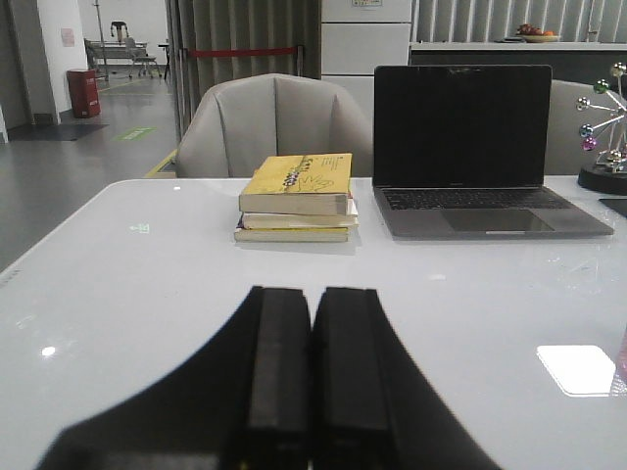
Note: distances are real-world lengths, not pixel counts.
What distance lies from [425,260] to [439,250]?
39 millimetres

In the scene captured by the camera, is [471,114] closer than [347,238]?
No

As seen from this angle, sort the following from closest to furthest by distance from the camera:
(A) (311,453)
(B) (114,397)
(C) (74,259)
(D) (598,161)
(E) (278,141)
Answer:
(A) (311,453) < (B) (114,397) < (C) (74,259) < (D) (598,161) < (E) (278,141)

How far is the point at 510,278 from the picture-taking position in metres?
0.55

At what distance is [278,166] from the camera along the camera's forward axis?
0.76 metres

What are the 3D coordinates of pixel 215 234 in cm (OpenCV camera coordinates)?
(-13.8, 3.0, 66.6)

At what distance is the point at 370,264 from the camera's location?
0.58 meters

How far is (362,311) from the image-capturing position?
0.339 ft

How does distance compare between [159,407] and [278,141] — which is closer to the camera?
[159,407]

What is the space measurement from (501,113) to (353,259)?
41.4 centimetres

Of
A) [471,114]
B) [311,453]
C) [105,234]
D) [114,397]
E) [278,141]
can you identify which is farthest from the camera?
[278,141]

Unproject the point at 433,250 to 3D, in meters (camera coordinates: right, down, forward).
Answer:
(0.153, 0.048, 0.617)

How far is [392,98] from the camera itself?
2.623 feet

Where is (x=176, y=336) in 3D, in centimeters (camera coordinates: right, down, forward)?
(-12.7, 11.4, 44.6)

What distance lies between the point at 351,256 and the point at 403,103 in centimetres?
32.6

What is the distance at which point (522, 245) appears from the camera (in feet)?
2.07

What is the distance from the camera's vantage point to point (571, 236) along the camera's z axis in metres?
0.65

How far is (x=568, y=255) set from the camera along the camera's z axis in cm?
60.4

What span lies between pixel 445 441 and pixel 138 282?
0.52 metres

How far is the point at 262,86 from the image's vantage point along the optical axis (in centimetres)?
115.7

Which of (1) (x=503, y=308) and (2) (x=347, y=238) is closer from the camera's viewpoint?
(1) (x=503, y=308)

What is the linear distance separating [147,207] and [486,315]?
0.53 meters

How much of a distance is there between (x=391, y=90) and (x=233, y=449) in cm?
78.3
